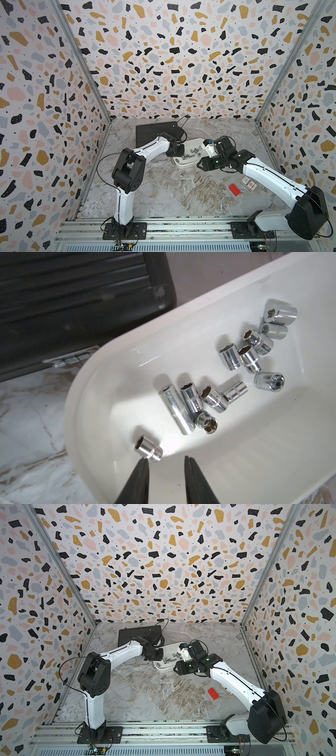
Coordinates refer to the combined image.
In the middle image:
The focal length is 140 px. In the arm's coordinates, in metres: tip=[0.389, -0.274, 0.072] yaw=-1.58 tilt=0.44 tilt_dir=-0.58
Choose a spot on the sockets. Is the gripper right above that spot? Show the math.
Sockets: pixel (189, 398)
Spot straight below the gripper: (155, 431)
Gap right in the picture ≈ 0.032 m
Gap up in the picture ≈ 0.032 m
Picture right, in the arm's axes = (cos(yaw), sin(yaw)) = (cos(-1.58), sin(-1.58)) = (-0.009, -1.000)
Picture up, in the arm's axes = (-sin(yaw), cos(yaw)) = (1.000, -0.009)
Move = gap right × picture right + gap up × picture up = 0.032 × (-0.009, -1.000) + 0.032 × (1.000, -0.009) = (0.032, -0.032) m
New position = tip + move = (0.389, -0.274) + (0.032, -0.032) = (0.421, -0.306) m
Distance to move = √(0.032² + (-0.032)²) = 0.045 m
Lined up (within 0.02 m)? 0.045 ≥ 0.02, so no
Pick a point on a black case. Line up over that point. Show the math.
Black case: pixel (54, 295)
Spot straight below the gripper: (155, 431)
Gap right in the picture ≈ -0.055 m
Gap up in the picture ≈ 0.090 m
Picture right, in the arm's axes = (cos(yaw), sin(yaw)) = (cos(-1.58), sin(-1.58)) = (-0.009, -1.000)
Picture up, in the arm's axes = (-sin(yaw), cos(yaw)) = (1.000, -0.009)
Move = gap right × picture right + gap up × picture up = -0.055 × (-0.009, -1.000) + 0.090 × (1.000, -0.009) = (0.090, 0.054) m
New position = tip + move = (0.389, -0.274) + (0.090, 0.054) = (0.479, -0.220) m
Distance to move = √(0.090² + 0.054²) = 0.105 m
Already lined up (within 0.02 m)? 0.105 ≥ 0.02, so no
